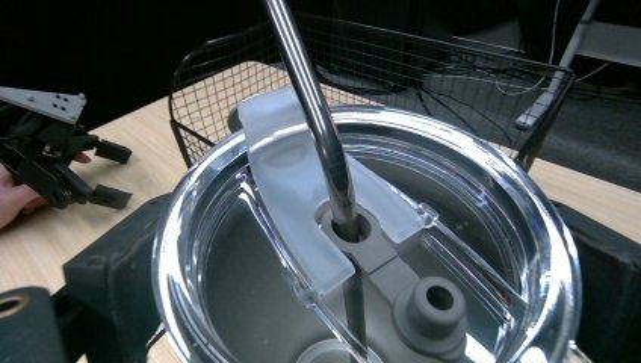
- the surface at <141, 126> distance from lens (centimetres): 53.9
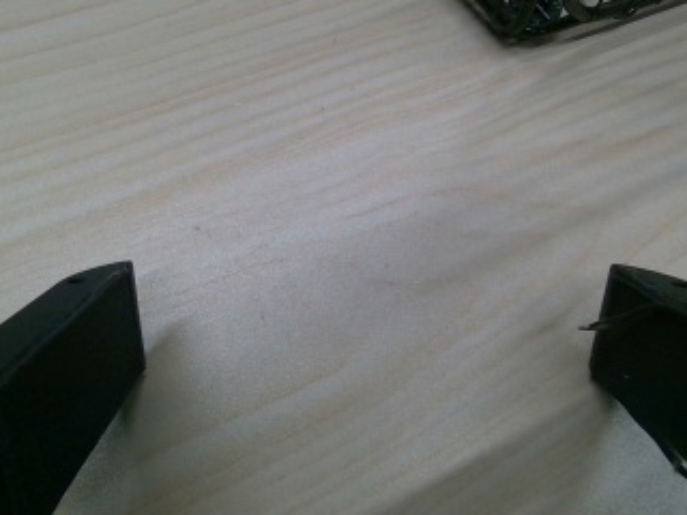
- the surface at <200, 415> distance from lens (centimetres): 9.4
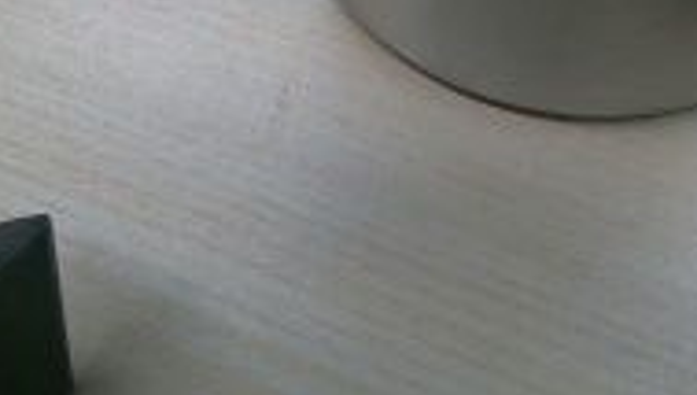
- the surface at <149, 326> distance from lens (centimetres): 10.1
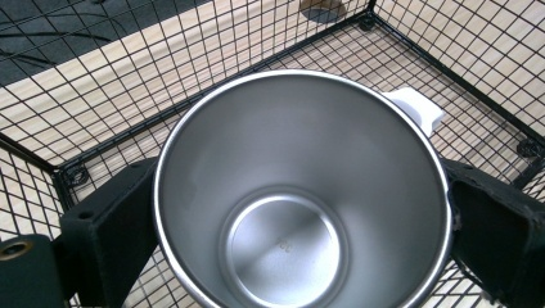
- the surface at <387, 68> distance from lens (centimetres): 26.1
